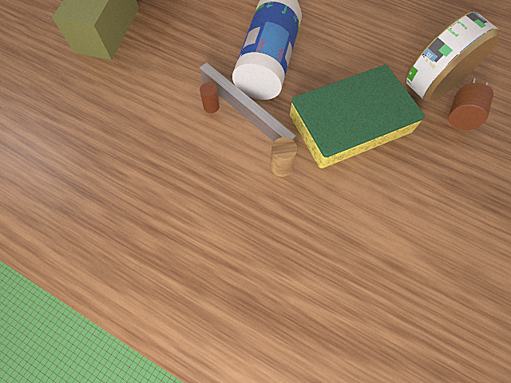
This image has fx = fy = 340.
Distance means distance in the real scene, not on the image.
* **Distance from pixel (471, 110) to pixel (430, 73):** 6 cm
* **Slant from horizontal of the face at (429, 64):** 68 deg
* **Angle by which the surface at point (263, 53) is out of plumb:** 83 deg
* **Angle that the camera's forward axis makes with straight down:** 23 deg
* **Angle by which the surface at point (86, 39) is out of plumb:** 0 deg
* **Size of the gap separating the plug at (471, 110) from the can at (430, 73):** 1 cm
